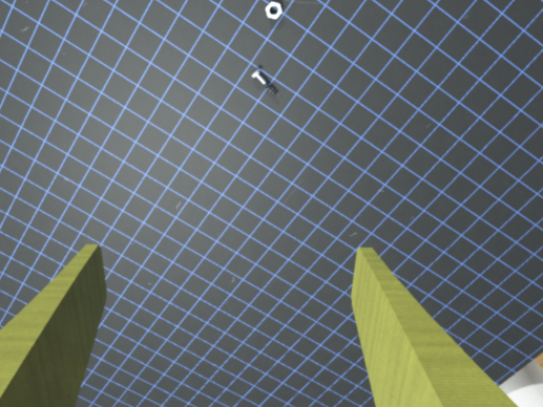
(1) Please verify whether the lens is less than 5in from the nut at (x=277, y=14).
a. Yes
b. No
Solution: b
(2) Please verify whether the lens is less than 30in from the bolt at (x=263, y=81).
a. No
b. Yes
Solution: b
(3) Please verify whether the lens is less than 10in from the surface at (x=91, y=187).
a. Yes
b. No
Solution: b
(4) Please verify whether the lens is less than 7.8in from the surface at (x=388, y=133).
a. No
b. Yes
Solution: a
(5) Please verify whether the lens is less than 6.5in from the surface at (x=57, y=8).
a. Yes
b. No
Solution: b
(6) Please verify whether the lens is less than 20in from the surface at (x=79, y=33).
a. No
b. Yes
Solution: b
